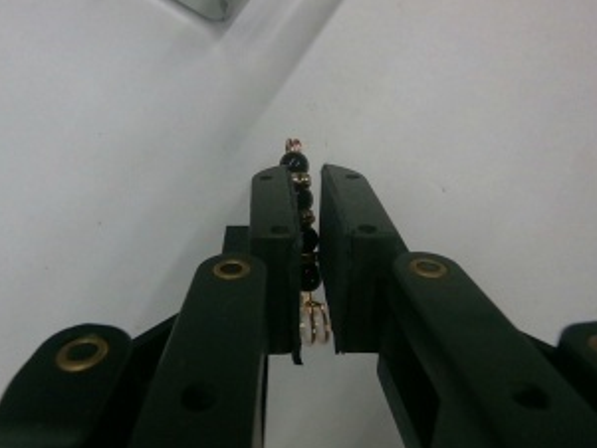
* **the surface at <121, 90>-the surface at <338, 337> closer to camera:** The surface at <338, 337>.
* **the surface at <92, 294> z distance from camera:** 13.3 cm.
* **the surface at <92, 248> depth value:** 13.5 cm.
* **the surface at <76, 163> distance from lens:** 13.9 cm.
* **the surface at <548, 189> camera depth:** 13.6 cm.
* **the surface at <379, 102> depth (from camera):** 14.1 cm.
